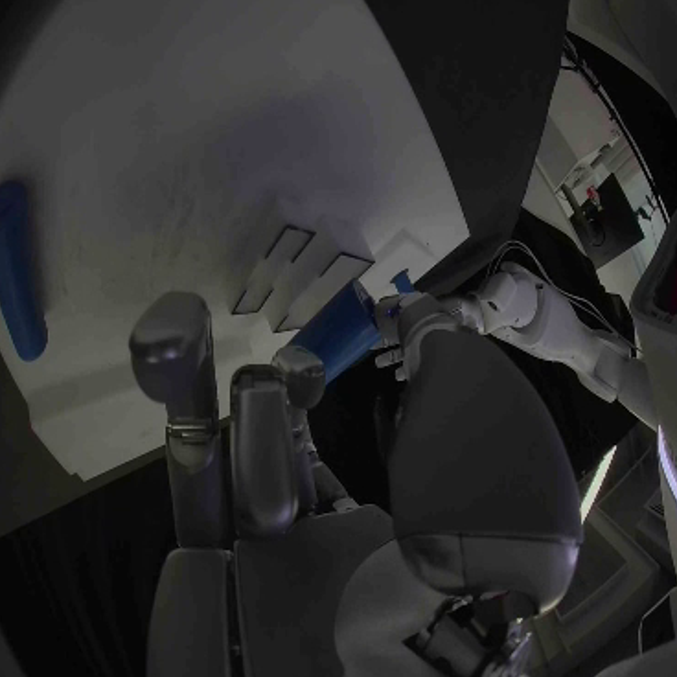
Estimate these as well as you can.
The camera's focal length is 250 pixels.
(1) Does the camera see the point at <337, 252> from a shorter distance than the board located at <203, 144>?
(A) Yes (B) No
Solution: (B) No
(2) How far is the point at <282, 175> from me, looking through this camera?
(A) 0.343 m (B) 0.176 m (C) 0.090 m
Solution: (C) 0.090 m
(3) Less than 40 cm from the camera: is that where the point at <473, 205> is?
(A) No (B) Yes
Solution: (B) Yes
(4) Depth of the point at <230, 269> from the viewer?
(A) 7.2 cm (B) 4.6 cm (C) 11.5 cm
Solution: (C) 11.5 cm
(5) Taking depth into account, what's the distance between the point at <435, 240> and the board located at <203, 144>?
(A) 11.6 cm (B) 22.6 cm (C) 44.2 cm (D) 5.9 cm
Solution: (B) 22.6 cm
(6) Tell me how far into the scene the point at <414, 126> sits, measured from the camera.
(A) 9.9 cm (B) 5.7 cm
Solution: (A) 9.9 cm
